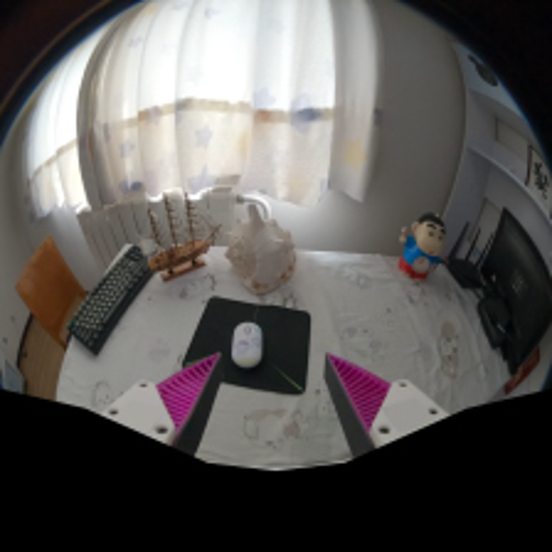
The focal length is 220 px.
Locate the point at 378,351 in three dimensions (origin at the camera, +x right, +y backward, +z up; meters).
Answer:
(0.236, -0.438, -0.177)

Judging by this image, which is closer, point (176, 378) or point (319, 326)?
point (176, 378)

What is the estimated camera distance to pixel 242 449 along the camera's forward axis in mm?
274

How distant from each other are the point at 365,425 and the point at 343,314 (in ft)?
1.520

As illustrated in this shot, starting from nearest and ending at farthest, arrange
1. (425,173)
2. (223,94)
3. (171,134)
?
(223,94) < (171,134) < (425,173)

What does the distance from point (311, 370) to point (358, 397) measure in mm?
336

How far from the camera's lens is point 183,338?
42.4cm

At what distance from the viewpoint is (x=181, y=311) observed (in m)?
0.474

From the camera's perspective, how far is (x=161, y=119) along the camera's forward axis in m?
0.506

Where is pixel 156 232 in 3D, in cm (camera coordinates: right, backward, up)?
(-27.6, -43.6, 9.7)

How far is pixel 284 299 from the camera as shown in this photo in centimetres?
53.5

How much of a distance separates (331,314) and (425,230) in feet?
1.248

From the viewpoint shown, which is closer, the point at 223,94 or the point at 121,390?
the point at 121,390

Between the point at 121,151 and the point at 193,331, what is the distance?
78.4 centimetres

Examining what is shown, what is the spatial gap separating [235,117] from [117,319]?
0.717 m

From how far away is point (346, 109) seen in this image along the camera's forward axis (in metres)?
0.546

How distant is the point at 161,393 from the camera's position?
9.0cm

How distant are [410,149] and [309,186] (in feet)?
1.600

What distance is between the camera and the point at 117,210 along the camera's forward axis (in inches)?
27.04

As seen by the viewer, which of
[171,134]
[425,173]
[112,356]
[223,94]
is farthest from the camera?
[425,173]

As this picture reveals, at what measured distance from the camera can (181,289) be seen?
525 millimetres

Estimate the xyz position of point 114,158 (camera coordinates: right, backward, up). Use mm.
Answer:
(-644, -566, 462)
